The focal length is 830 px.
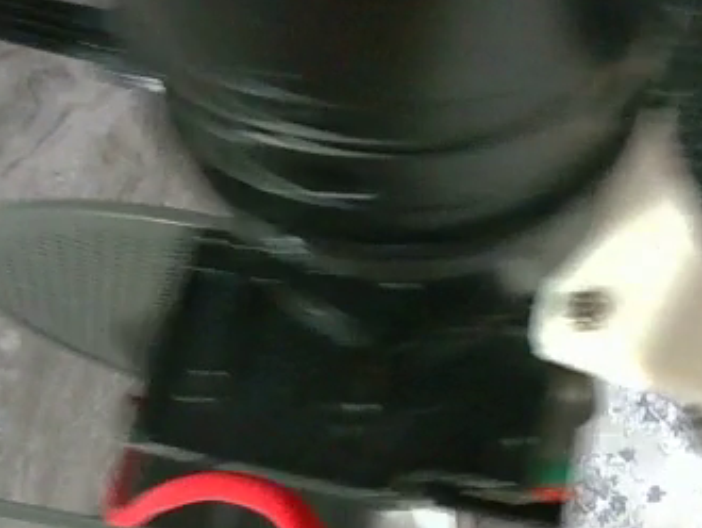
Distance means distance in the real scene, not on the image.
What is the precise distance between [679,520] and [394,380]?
0.464 metres

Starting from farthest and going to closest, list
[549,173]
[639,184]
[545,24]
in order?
[639,184] > [549,173] > [545,24]

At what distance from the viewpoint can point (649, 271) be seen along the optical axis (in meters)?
0.111

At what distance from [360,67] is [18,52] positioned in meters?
0.475

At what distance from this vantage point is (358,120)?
66mm

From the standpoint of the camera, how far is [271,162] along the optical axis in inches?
2.97

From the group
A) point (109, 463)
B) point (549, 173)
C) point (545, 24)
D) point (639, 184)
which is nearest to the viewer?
point (545, 24)

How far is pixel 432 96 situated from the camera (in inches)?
2.46

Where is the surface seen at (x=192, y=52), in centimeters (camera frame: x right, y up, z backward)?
(-1.1, 1.5, -6.3)

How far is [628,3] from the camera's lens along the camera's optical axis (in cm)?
6.1

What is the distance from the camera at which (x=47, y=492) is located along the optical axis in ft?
1.429

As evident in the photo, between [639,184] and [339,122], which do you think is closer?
[339,122]

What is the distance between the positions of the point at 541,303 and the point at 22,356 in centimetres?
38.1

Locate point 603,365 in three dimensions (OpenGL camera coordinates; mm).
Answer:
(36, -14, -115)

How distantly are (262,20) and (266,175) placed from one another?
0.023 m

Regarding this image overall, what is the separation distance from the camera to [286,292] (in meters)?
0.127

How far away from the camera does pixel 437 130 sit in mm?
67

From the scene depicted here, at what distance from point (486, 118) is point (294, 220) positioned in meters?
0.026

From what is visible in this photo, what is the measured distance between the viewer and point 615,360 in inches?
4.49

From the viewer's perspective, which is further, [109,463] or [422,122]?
[109,463]

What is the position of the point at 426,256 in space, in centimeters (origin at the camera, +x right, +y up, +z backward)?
(0.8, 0.1, -8.9)

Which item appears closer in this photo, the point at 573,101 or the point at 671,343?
the point at 573,101
